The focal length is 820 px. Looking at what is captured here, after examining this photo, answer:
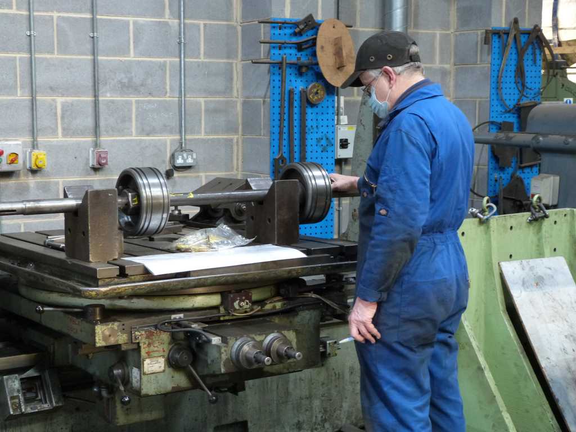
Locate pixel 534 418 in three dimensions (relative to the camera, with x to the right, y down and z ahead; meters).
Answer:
(0.76, 0.63, 2.53)

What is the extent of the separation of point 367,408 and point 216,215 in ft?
2.96

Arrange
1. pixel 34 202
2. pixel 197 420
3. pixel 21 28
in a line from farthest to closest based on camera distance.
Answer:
pixel 21 28
pixel 197 420
pixel 34 202

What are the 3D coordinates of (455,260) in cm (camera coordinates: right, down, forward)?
(42, 11, 207)

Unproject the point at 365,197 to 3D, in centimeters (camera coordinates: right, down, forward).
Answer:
(20, -5, 206)

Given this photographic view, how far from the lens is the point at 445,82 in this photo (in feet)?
15.5

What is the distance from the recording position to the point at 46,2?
12.1 ft

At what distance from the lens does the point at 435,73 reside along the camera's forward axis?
4695 millimetres

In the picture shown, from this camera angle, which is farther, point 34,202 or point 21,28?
point 21,28

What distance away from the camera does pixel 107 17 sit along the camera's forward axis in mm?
3842

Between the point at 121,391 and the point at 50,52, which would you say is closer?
the point at 121,391

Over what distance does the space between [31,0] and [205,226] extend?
5.44 ft

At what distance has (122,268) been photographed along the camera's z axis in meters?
1.90

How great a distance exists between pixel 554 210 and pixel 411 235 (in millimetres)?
1103

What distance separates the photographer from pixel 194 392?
2.45m

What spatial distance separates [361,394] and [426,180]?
23.5 inches

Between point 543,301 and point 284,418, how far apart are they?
0.93 metres

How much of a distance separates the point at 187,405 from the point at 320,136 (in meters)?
2.09

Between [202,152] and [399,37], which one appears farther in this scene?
[202,152]

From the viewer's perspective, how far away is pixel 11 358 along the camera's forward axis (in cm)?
219

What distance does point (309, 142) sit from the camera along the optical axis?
4184 millimetres

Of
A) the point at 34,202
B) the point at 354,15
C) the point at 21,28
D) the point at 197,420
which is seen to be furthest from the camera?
the point at 354,15

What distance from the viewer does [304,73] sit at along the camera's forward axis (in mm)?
4125
